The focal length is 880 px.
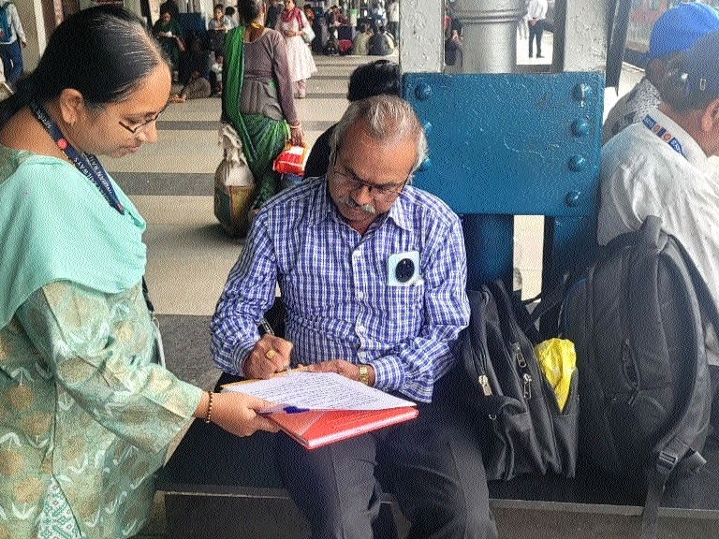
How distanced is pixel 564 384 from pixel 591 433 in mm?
136

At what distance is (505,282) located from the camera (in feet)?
7.69

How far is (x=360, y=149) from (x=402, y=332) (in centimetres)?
43

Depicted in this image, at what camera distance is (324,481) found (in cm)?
176

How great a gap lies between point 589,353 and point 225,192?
10.8ft

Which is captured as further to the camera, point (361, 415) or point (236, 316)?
point (236, 316)

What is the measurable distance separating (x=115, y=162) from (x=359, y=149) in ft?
20.3

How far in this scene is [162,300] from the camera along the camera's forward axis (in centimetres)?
395

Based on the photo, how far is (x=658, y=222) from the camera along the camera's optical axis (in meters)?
1.95

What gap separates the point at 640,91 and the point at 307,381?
67.6 inches

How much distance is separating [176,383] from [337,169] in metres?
0.64

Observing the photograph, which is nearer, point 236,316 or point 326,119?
point 236,316

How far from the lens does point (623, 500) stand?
183 centimetres

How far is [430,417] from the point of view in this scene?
1.94 metres

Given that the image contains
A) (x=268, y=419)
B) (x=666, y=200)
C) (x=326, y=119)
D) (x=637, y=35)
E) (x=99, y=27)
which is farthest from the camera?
(x=637, y=35)

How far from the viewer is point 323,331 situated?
2.01m

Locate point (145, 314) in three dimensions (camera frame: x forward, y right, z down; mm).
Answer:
(1637, -401, 85)

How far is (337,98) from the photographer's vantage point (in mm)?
12551

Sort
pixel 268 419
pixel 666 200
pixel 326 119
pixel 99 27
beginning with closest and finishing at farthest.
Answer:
pixel 99 27 → pixel 268 419 → pixel 666 200 → pixel 326 119

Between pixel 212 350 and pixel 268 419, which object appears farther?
pixel 212 350

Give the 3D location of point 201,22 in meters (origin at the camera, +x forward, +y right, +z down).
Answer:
(14.91, -2.69, -4.20)

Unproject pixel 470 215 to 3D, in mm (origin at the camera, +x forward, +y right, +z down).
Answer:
(2324, 292, -142)

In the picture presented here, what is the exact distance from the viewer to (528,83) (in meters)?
2.03
